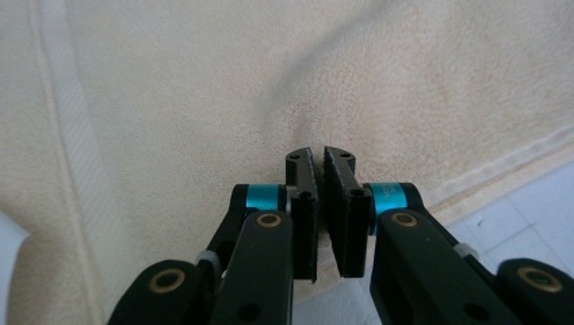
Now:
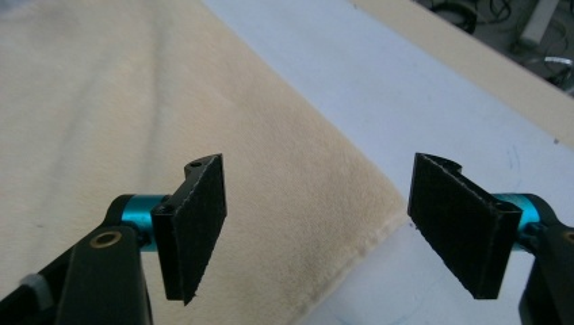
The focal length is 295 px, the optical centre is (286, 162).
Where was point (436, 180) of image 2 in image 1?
on the gripper
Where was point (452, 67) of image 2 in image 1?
out of view
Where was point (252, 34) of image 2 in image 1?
out of view
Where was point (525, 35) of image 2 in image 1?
out of view
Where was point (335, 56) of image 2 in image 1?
out of view
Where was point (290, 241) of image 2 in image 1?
[558, 80]
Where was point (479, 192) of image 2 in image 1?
on the gripper
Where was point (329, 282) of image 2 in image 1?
out of view
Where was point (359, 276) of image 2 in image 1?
out of view
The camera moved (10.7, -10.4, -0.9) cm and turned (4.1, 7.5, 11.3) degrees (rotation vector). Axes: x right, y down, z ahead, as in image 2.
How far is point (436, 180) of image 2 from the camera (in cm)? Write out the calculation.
Same point in image 1: it moves with the camera, so can't triangulate
Depth by eye ≈ 9.3 cm
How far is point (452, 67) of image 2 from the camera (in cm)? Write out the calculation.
Same point in image 1: out of view, so can't triangulate
Depth by eye ≈ 25.4 cm
